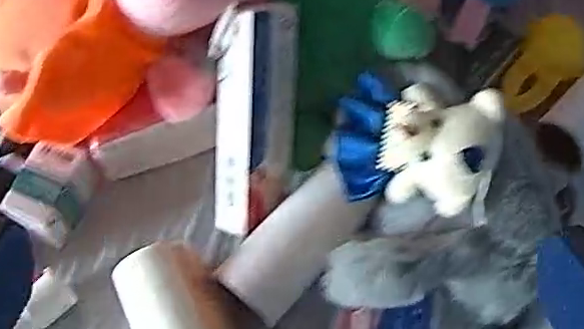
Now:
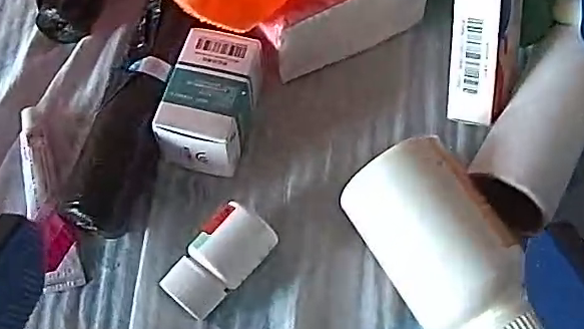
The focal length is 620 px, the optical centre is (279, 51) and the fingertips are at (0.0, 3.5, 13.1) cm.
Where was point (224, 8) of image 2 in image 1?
[46, 132]
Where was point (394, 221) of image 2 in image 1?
[139, 302]
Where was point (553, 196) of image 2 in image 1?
[277, 305]
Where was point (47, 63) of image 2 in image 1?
out of view
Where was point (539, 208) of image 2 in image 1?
[258, 313]
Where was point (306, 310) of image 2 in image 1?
out of view
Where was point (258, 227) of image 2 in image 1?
[59, 289]
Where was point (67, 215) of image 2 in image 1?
out of view
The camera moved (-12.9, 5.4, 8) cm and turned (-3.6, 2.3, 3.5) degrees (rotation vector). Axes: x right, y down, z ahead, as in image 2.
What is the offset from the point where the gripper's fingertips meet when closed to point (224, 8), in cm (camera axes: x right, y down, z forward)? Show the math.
Match in image 1: (46, 132)
Lens distortion: too large to triangulate
Depth by eye ≈ 26.5 cm
Right of the camera = (x − centre x) × depth / focal length = (224 − 279) × 26.5 / 620 = -2.4 cm
Down from the camera = (y − centre y) × depth / focal length = (8 − 51) × 26.5 / 620 = -1.8 cm
From the fingertips = (right, down, depth) − fingertips = (-2.4, -1.8, 26.5) − (0.0, 3.5, 13.1) = (-2.4, -5.3, 13.4) cm
Between the fingers? no
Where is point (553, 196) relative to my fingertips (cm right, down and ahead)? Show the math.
Match in image 1: (277, 305)
Lens distortion: too large to triangulate
Depth by eye ≈ 24.7 cm
Right of the camera ≈ 12.0 cm
Down from the camera ≈ 6.3 cm
From the fingertips = (right, down, depth) − fingertips = (12.0, 6.3, 24.7) − (0.0, 3.5, 13.1) = (12.0, 2.8, 11.6) cm
Between the fingers? no
